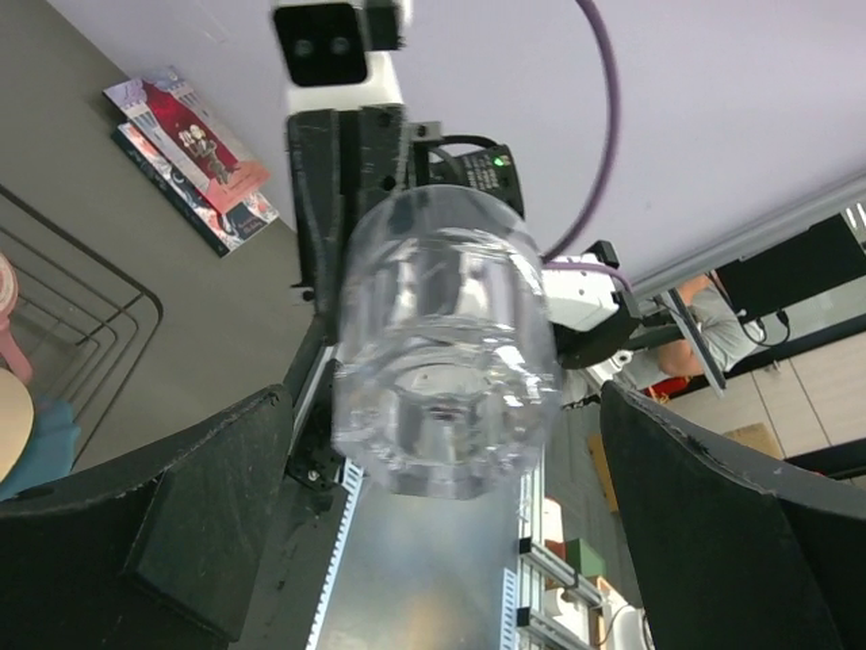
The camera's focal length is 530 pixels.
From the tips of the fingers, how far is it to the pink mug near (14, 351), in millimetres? That's about 405 mm.
